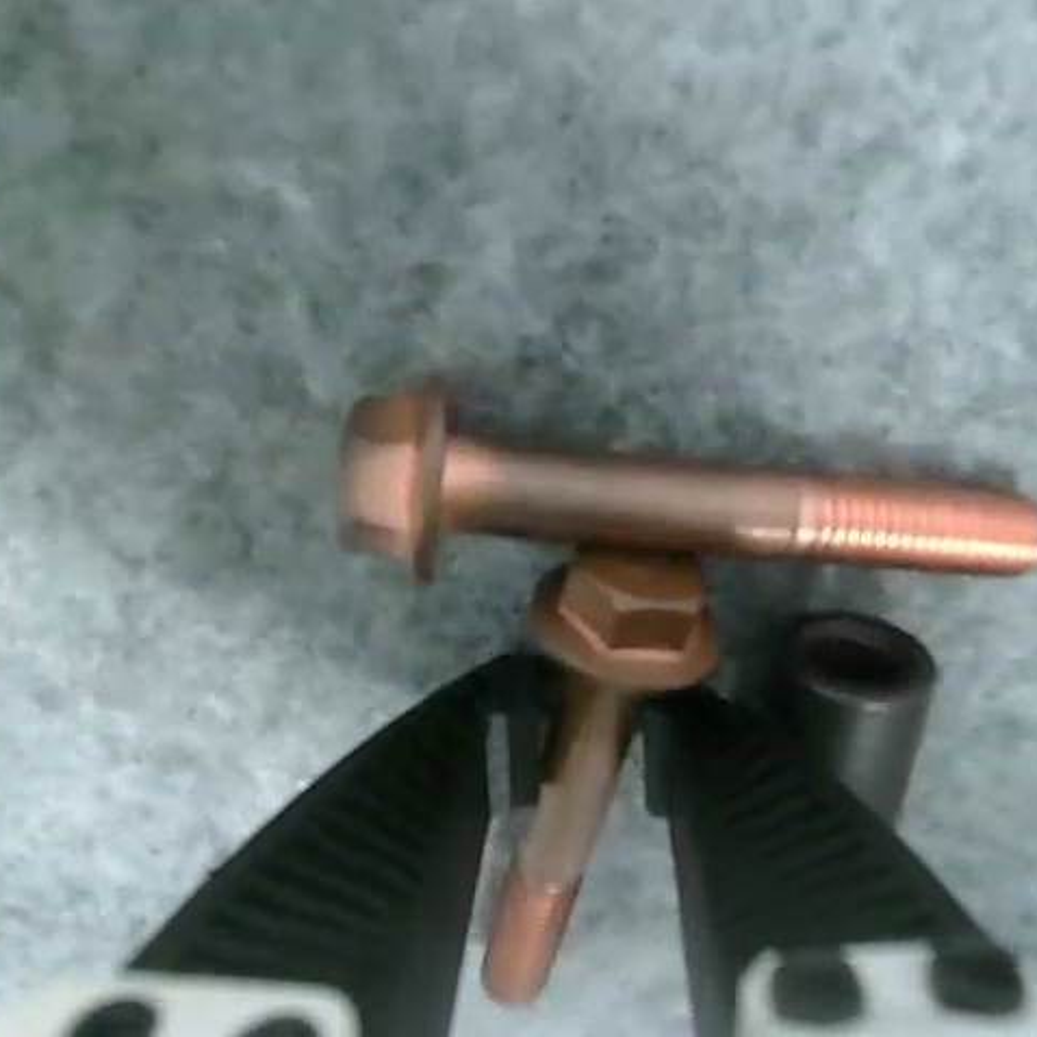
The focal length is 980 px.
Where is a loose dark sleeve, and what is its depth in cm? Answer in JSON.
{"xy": [858, 703], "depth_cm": 10.1}
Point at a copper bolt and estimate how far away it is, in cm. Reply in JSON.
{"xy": [623, 617], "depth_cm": 9.4}
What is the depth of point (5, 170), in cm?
9.2
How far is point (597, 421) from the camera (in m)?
0.105
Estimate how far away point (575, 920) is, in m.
0.139
